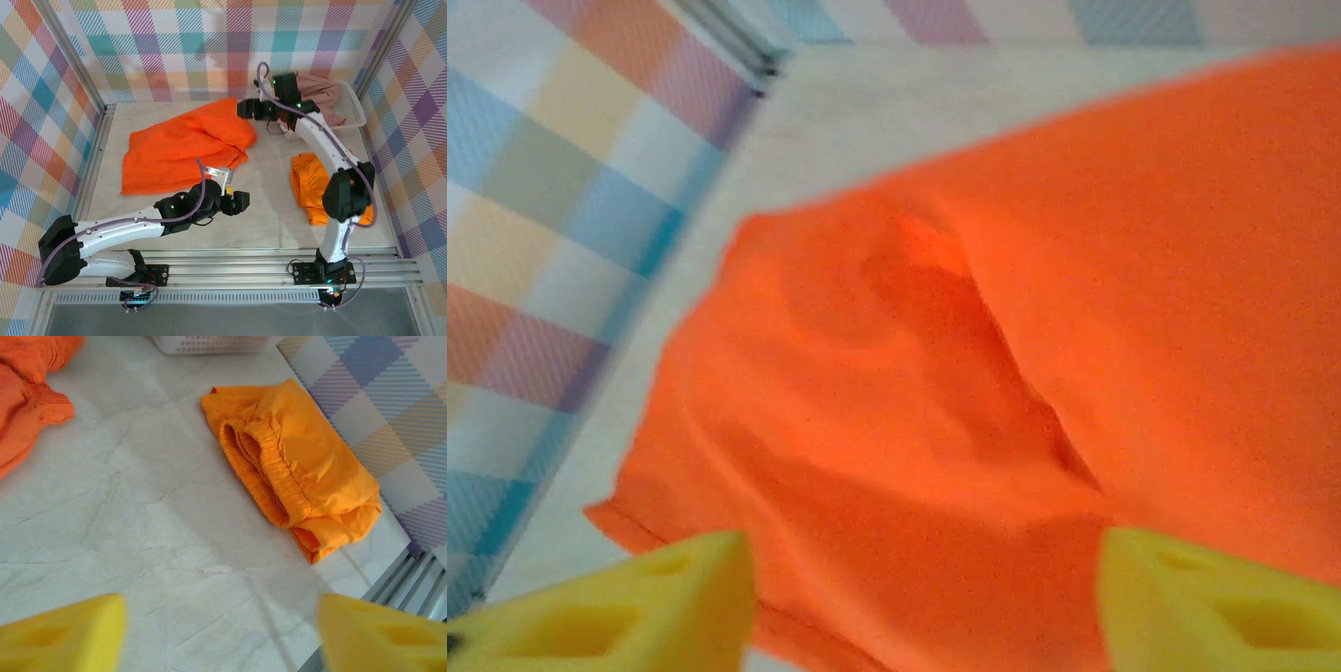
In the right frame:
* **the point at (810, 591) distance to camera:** 391 mm.
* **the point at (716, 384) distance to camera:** 463 mm.
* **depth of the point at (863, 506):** 391 mm.
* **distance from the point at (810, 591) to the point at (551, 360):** 463 mm.
